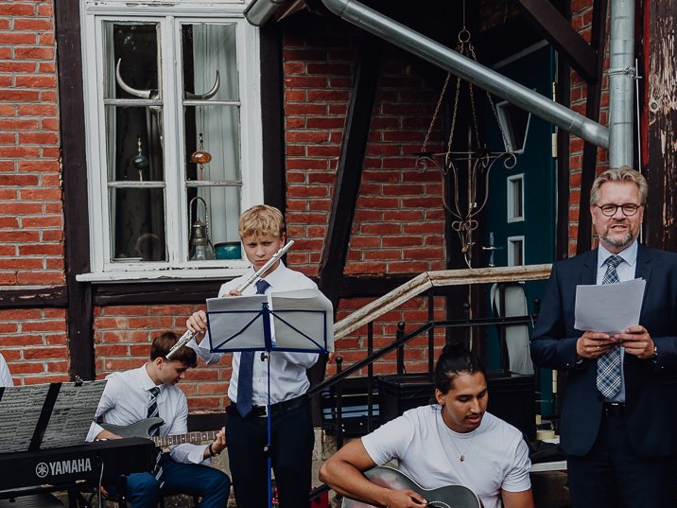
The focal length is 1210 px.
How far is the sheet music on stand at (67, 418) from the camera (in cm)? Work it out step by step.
Edges: (36, 448), (105, 382)
Actual size ~ 37.8 cm
Apparent size = sqrt((105 - 36)**2 + (448 - 382)**2) = 95 px
Depth = focal length * actual size / apparent size = 1210 * 37.8 / 95 = 481.5 cm
